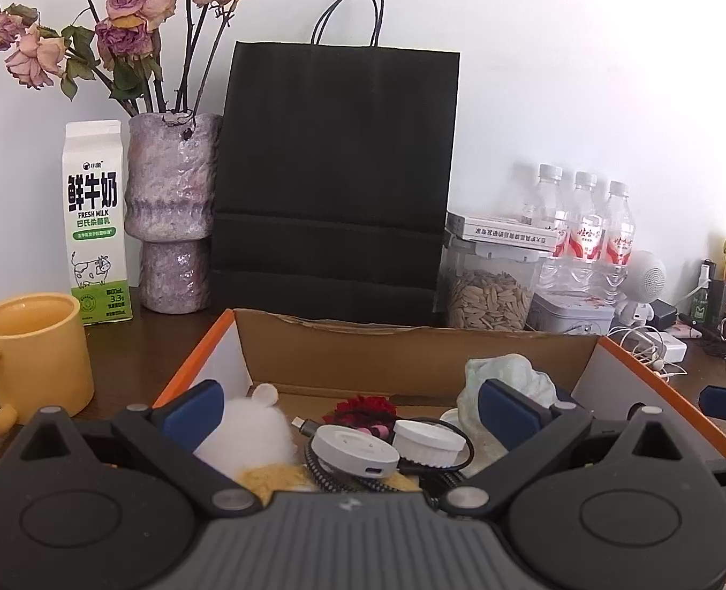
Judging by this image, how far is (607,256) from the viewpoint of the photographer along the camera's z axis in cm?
50.4

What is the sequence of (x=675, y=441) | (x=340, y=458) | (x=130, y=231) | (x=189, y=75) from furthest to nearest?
(x=189, y=75) > (x=130, y=231) > (x=340, y=458) > (x=675, y=441)

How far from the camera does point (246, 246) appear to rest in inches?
16.98

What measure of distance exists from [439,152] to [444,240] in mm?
102

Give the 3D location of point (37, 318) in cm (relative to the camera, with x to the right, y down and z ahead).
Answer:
(-27.8, 2.2, 25.9)

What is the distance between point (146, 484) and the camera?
2.26 inches

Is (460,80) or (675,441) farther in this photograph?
(460,80)

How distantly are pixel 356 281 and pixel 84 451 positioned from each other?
1.258ft

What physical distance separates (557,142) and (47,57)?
0.655 m

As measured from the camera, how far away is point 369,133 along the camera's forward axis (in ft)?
1.303

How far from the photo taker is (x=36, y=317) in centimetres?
25.8

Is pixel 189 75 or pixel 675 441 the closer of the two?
pixel 675 441

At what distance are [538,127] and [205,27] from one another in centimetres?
49.2

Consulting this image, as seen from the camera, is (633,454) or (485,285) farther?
(485,285)

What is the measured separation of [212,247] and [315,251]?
0.118 metres

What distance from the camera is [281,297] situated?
0.446 m

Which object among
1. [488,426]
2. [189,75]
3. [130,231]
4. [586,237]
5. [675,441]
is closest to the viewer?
[675,441]

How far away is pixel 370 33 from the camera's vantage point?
44.9cm

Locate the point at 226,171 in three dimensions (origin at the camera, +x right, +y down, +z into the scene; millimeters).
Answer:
(-149, -135, 408)

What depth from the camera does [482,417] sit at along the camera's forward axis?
0.431 feet

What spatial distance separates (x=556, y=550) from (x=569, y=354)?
1.063 ft

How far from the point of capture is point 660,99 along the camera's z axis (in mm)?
474

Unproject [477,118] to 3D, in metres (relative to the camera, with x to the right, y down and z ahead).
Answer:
(0.158, -0.239, 0.493)
